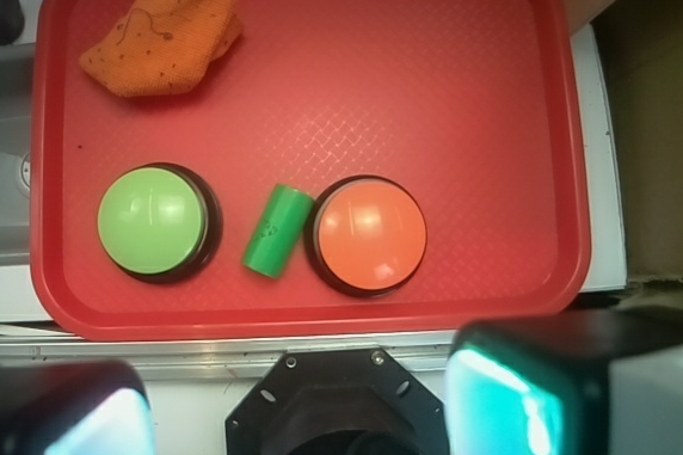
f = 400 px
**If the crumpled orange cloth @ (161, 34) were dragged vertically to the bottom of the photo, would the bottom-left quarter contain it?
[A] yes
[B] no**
A

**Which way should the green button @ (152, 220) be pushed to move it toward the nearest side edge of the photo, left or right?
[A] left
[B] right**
A

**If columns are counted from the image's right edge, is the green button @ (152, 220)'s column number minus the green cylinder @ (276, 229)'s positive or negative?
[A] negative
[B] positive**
B

